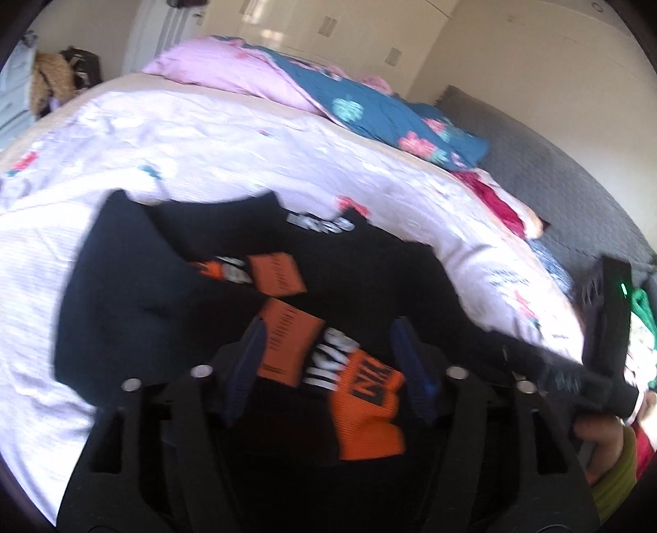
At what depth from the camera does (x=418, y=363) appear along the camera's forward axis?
0.265 ft

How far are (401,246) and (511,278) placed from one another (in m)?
0.38

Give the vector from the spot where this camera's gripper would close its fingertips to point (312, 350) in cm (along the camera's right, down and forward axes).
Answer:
(-1.1, 3.0, 4.5)

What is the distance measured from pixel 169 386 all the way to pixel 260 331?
49mm

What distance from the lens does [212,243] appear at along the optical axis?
21.9cm

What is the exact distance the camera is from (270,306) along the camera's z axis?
0.613ft

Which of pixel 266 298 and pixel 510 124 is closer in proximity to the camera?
pixel 266 298

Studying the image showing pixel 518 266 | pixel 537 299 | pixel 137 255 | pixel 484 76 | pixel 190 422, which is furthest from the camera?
pixel 484 76

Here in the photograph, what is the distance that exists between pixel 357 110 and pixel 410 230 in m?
0.70

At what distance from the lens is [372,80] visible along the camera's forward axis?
119.8 centimetres

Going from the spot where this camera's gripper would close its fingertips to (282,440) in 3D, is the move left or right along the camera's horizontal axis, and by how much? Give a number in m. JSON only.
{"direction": "left", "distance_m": 0.028}

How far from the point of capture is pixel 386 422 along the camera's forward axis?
0.16 metres

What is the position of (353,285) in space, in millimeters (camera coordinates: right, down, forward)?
(26, 25, 260)

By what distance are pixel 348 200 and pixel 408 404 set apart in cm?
32.5

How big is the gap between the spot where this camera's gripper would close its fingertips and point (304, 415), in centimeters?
7.0

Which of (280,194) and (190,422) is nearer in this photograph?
(190,422)

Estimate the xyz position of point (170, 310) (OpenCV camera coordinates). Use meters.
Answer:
(-0.115, 0.035, 0.155)

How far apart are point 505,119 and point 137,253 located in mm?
2123

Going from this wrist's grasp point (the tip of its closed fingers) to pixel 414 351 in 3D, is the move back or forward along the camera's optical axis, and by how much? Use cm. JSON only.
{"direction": "back", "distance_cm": 4.3}

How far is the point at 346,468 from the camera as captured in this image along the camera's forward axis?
12.6 cm

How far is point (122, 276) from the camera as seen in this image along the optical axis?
5.93 inches

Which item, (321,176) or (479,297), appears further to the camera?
(321,176)

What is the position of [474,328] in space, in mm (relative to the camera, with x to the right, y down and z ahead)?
(187, 86, 279)

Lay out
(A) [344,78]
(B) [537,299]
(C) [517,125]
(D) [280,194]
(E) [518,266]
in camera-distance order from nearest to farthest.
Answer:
(D) [280,194] < (B) [537,299] < (E) [518,266] < (A) [344,78] < (C) [517,125]

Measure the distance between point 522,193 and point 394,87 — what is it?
202.1 centimetres

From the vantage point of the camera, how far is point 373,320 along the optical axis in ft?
0.78

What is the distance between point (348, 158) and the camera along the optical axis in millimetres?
567
